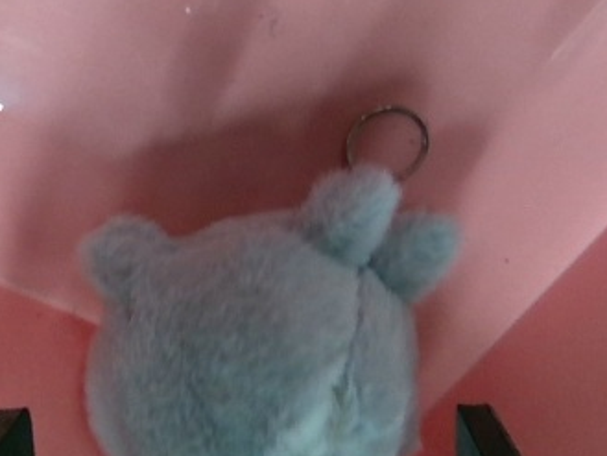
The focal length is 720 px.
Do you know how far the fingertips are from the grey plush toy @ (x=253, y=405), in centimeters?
0.3 cm
